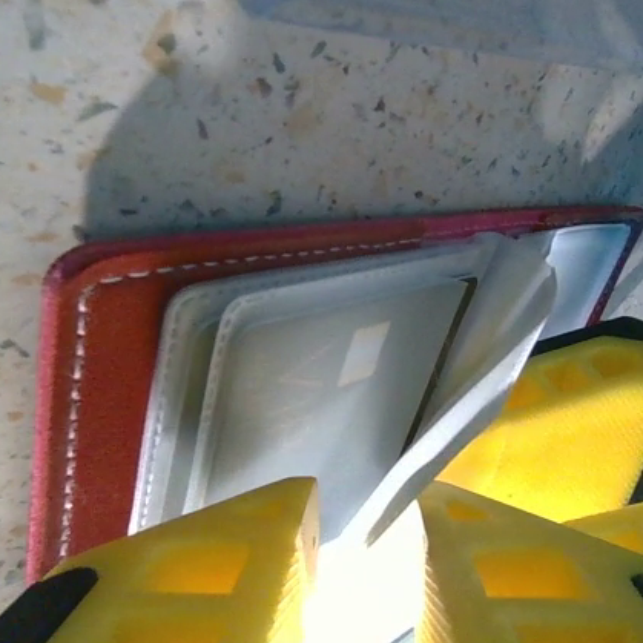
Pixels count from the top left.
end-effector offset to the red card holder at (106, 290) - Left 0.03 m / up 0.04 m / back 0.01 m.
